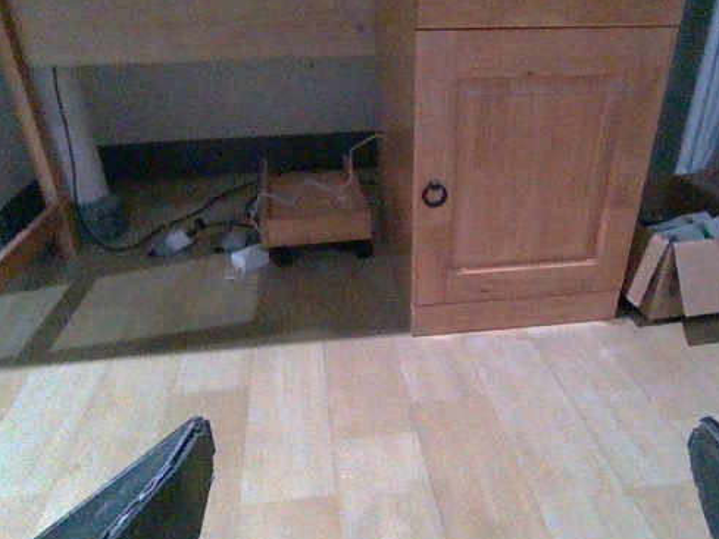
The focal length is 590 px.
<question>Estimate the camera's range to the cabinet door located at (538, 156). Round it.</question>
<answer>38 in</answer>
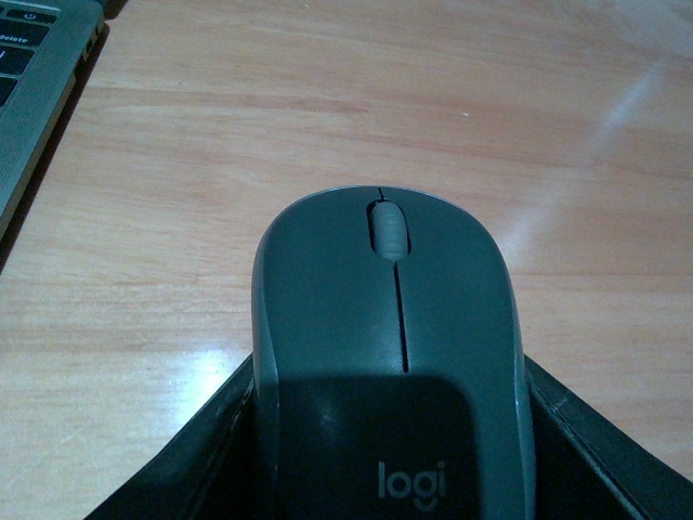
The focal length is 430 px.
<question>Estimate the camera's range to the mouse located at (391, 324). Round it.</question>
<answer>3 in</answer>
